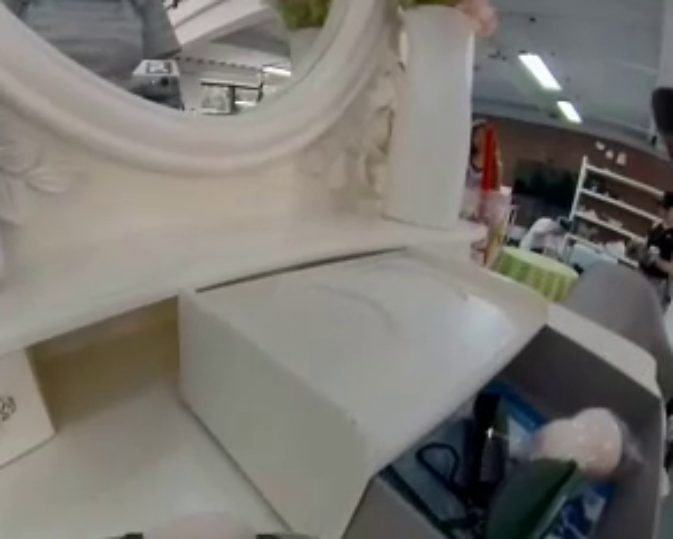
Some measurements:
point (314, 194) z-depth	43.4 cm.
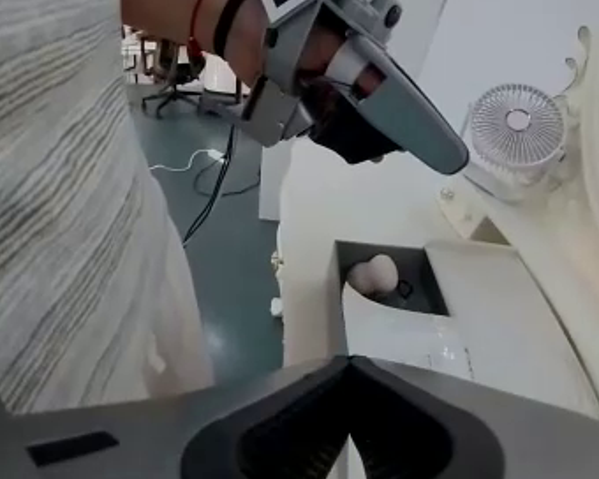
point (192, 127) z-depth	220.5 cm.
